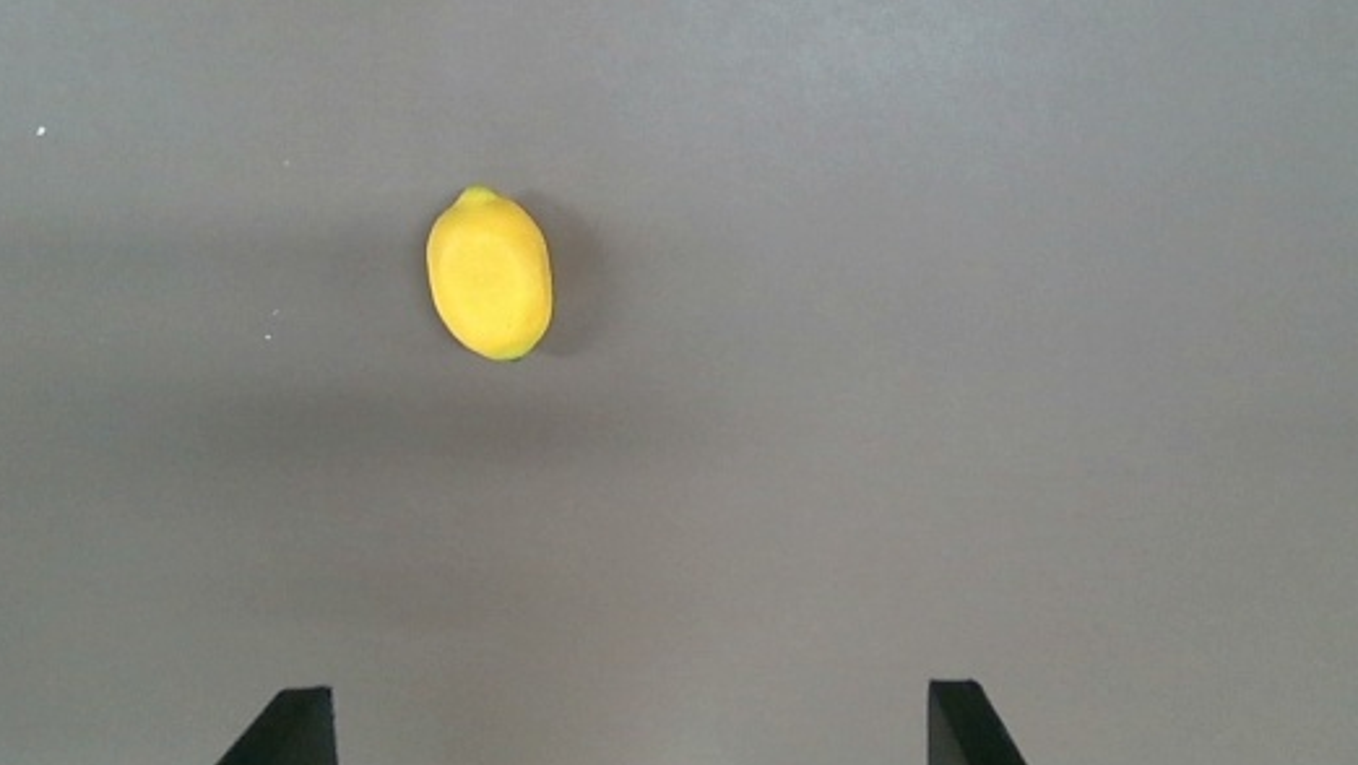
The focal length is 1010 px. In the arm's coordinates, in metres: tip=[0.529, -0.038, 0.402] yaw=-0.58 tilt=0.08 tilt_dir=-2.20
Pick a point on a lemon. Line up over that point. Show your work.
Lemon: pixel (487, 245)
Going straight down, the gripper lands at: (674, 297)
Gap right in the image ≈ -0.091 m
Gap up in the image ≈ 0.036 m
Image right, in the arm's axes = (cos(yaw), sin(yaw)) = (cos(-0.58), sin(-0.58)) = (0.836, -0.548)
Image up, in the arm's axes = (-sin(yaw), cos(yaw)) = (0.548, 0.836)
Move = gap right × image right + gap up × image up = -0.091 × (0.836, -0.548) + 0.036 × (0.548, 0.836) = (-0.056, 0.080) m
Target = tip + move = (0.529, -0.038) + (-0.056, 0.080) = (0.473, 0.042) m
Length of the move = √((-0.056)² + 0.080²) = 0.098 m
Lined up before moving (within 0.02 m)? 0.098 ≥ 0.02, so no
